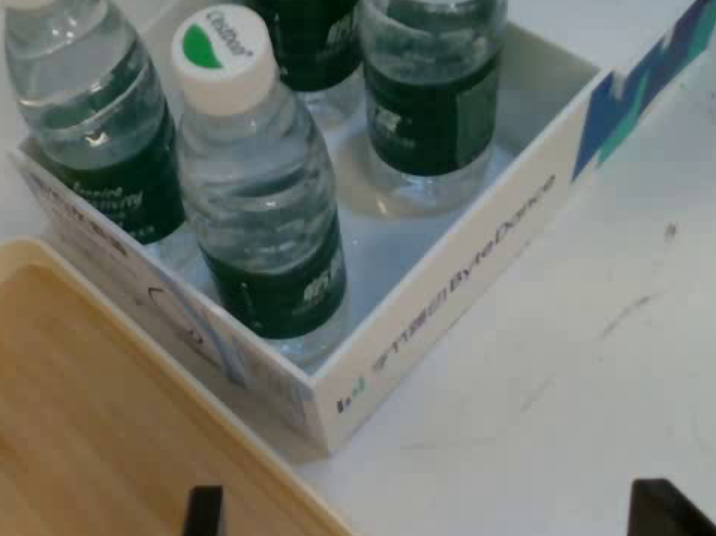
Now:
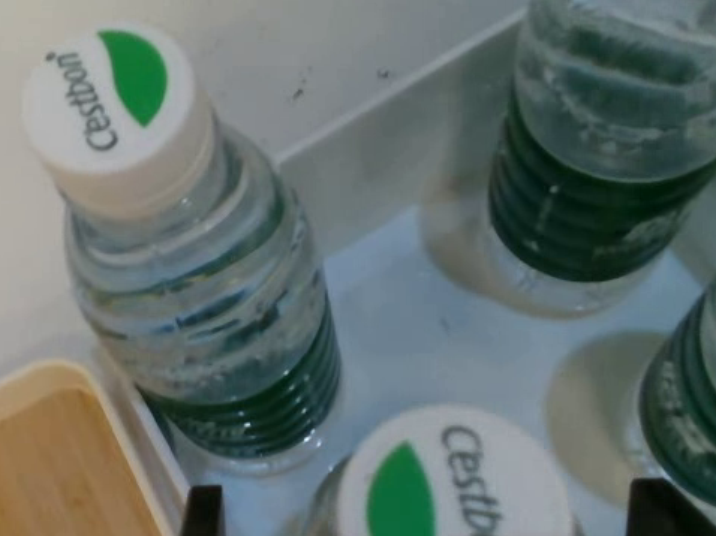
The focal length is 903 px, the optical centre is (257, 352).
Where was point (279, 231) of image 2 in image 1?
[127, 24]
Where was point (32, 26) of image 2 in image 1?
out of view
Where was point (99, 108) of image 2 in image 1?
out of view
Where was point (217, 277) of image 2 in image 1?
[100, 47]
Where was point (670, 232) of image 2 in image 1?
[360, 36]
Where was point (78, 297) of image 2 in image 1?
[26, 101]
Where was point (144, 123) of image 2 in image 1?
out of view
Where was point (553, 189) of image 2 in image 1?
[282, 17]
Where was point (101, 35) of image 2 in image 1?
out of view
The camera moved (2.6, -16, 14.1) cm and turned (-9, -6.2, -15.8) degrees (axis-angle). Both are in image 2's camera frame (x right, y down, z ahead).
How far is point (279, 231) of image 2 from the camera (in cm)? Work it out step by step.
In image 1: (127, 24)
Lens distortion: small
Without the rotation = (127, 24) rotated by (9, 6.2, 15.8) degrees = (339, -156)
Parallax in y = -156 - 231 = -387 px
Pixels from centre = -156 - 352 = -508 px
Depth = (focal length * move down - pixels from centre * move ahead) / parallax = (903 * (-16) - (-508) * 14.1) / (-387) = (-14448 - (-7162.8)) / (-387) = -7285.2 / (-387) = 18.8 cm
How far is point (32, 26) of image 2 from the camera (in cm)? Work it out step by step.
In image 1: out of view, so can't triangulate
Estimated depth ≈ 40.9 cm
